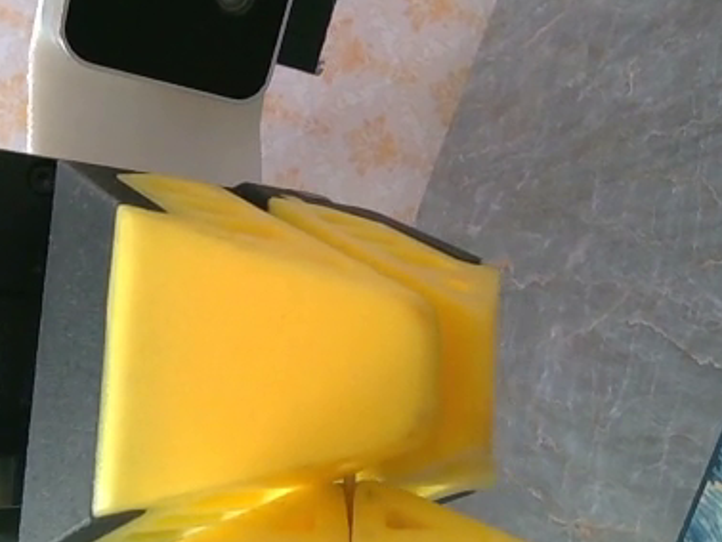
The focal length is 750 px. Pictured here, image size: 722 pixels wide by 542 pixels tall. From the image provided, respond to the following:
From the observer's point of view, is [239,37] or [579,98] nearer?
[239,37]

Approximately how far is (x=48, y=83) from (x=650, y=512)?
291 millimetres

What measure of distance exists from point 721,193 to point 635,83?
0.10 m

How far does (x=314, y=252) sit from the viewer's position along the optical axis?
3.40 inches

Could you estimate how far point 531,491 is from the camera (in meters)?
0.40

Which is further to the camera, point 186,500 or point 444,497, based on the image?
point 444,497

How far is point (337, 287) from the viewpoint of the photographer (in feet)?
0.26

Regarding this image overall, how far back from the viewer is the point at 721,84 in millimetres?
347

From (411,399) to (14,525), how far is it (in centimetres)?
9.6

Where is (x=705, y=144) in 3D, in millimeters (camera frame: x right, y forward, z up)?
(161, 346, 59)

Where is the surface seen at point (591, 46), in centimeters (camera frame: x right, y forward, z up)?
(14.3, 45.7, 13.9)

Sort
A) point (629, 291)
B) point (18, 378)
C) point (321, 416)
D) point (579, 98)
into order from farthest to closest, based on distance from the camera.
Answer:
1. point (579, 98)
2. point (629, 291)
3. point (18, 378)
4. point (321, 416)

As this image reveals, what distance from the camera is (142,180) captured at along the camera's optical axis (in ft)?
0.34

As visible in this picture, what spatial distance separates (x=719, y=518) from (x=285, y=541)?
166 mm

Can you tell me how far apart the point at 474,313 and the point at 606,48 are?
1.333ft

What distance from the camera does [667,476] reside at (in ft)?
1.04

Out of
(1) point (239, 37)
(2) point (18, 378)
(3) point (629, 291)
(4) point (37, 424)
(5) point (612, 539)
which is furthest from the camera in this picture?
(3) point (629, 291)

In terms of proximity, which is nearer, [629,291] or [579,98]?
[629,291]

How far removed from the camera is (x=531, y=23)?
0.54 meters

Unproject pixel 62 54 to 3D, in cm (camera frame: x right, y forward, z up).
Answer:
(-5.6, 13.7, 4.1)

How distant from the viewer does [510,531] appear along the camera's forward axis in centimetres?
40.5

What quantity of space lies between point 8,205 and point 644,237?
31.4 centimetres

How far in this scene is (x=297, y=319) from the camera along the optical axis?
0.08 meters
